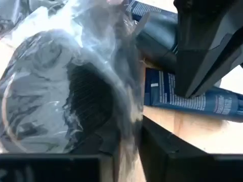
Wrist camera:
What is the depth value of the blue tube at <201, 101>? 149mm
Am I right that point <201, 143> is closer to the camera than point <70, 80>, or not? no
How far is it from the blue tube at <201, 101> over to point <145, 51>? 67mm
